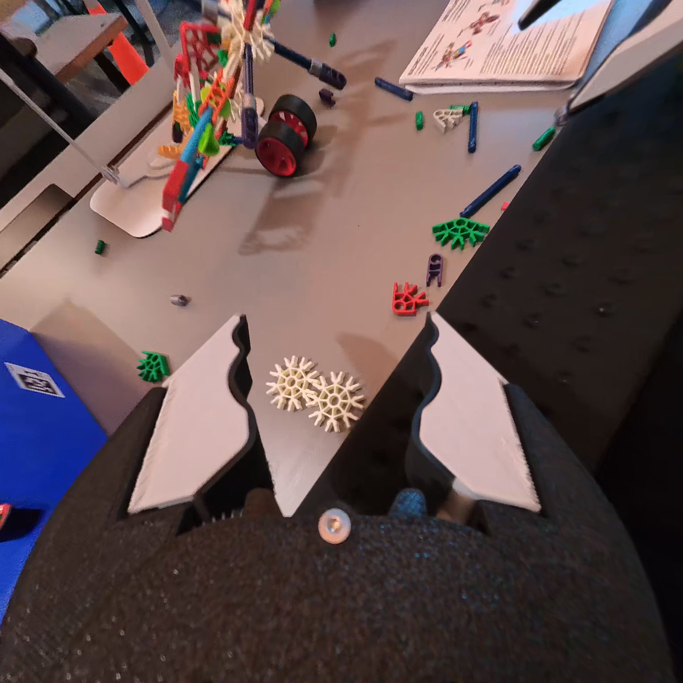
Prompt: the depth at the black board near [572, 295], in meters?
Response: That's 0.150 m.

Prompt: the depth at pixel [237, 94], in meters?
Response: That's 0.249 m.

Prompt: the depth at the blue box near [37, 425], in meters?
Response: That's 0.181 m.

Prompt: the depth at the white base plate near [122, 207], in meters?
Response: That's 0.348 m.

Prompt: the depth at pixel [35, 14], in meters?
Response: That's 4.705 m.

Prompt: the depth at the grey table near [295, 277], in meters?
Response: That's 0.234 m.

